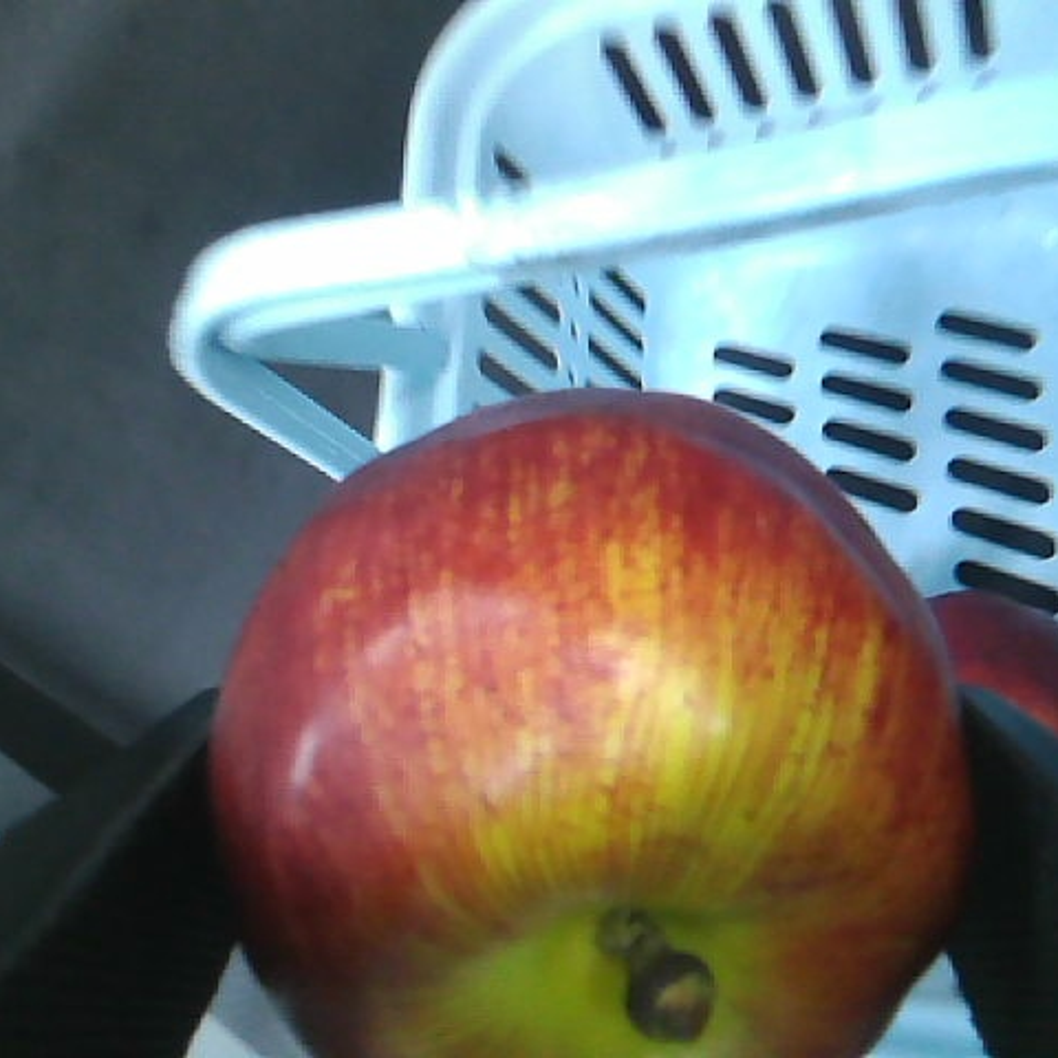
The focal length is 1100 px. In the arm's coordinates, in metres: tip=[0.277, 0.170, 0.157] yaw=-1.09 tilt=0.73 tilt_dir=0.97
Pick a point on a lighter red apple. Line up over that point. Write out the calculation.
Lighter red apple: at (587, 666)
Where the gripper would land: (591, 772)
Error right in the picture ≈ 0.013 m
Error up in the picture ≈ 0.008 m
Picture right, in the arm's axes = (cos(yaw), sin(yaw)) = (cos(-1.09), sin(-1.09)) = (0.462, -0.887)
Picture up, in the arm's axes = (-sin(yaw), cos(yaw)) = (0.887, 0.462)
Move = error right · picture right + error up · picture up = 0.013 · (0.462, -0.887) + 0.008 · (0.887, 0.462) = (0.013, -0.008) m
Target = tip + move = (0.277, 0.170) + (0.013, -0.008) = (0.290, 0.162) m
Length of the move = √(0.013² + (-0.008)²) = 0.015 m
Already lined up (within 0.02 m)? 0.015 < 0.02, so yes
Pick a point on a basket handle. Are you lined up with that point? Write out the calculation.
Basket handle: at (289, 292)
Where the gripper would land: (591, 772)
Error right in the picture ≈ -0.063 m
Error up in the picture ≈ 0.077 m
Picture right, in the arm's axes = (cos(yaw), sin(yaw)) = (cos(-1.09), sin(-1.09)) = (0.462, -0.887)
Picture up, in the arm's axes = (-sin(yaw), cos(yaw)) = (0.887, 0.462)
Move = error right · picture right + error up · picture up = -0.063 · (0.462, -0.887) + 0.077 · (0.887, 0.462) = (0.039, 0.091) m
Target = tip + move = (0.277, 0.170) + (0.039, 0.091) = (0.316, 0.261) m
Length of the move = √(0.039² + 0.091²) = 0.099 m
Lined up (within 0.02 m)? 0.099 ≥ 0.02, so no
